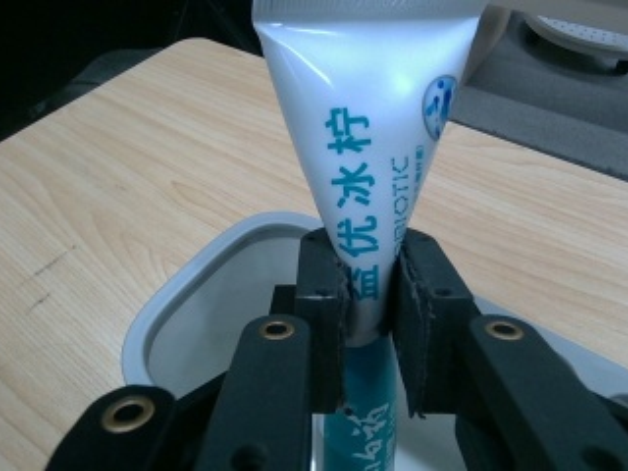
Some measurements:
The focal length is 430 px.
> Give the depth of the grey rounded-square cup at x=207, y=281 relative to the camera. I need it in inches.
5.6 inches
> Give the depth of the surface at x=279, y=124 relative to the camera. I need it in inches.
14.4 inches
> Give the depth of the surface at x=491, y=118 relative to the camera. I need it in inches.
52.4 inches
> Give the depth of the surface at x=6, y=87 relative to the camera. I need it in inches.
49.1 inches
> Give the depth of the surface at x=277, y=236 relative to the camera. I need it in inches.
5.9 inches
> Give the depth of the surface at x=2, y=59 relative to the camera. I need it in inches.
47.6 inches
